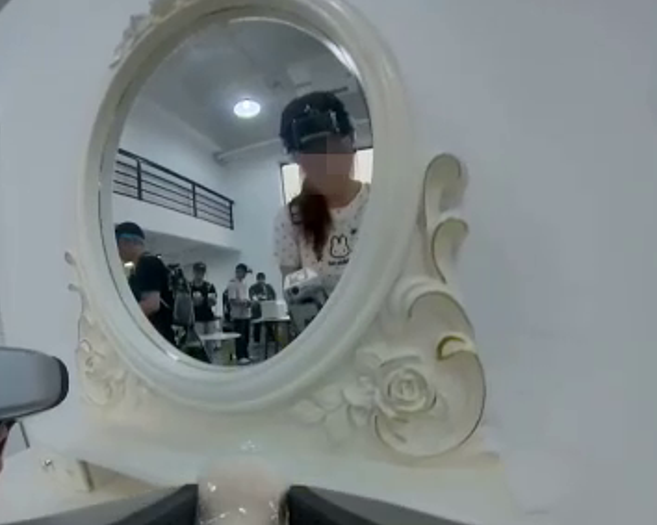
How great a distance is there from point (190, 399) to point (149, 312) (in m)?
0.166

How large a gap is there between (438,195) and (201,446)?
41.8 cm

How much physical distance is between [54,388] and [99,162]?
0.503 meters

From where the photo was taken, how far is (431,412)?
10.53 inches

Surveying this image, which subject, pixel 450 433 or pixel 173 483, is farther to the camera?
pixel 450 433

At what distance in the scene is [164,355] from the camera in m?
0.351

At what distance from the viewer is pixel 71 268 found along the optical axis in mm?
379

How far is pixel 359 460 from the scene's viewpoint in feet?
0.913

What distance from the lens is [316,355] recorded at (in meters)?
0.286

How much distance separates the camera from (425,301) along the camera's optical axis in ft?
0.911

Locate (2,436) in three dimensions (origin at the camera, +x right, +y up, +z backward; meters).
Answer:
(-0.144, -0.069, -0.054)

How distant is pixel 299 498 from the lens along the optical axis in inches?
3.03

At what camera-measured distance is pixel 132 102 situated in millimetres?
421

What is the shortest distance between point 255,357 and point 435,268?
23.1 centimetres

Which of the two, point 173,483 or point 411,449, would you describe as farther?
point 411,449

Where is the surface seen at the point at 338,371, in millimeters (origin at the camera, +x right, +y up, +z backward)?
(15, -115, -292)

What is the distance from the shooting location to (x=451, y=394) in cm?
26.7

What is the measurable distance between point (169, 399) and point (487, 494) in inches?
16.54

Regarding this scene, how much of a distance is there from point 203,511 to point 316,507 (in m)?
0.046

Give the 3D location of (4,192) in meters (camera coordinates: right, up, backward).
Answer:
(-0.992, 0.333, -0.560)
